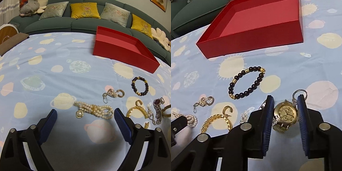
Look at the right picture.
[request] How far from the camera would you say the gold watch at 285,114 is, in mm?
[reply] approx. 134 mm
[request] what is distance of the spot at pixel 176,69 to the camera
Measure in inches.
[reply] approx. 15.6 in
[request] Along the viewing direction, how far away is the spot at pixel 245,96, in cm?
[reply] approx. 23.0 cm
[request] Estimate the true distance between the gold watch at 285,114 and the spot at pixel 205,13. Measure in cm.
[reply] approx. 111.6 cm
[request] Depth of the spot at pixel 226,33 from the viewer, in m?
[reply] approx. 0.393 m
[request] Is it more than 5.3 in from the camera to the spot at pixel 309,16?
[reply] yes
